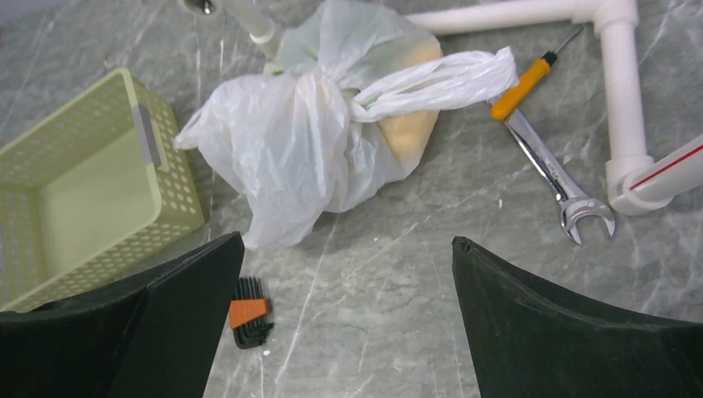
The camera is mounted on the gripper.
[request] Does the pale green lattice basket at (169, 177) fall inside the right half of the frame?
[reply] No
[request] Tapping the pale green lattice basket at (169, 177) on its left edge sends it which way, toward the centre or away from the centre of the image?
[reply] Toward the centre
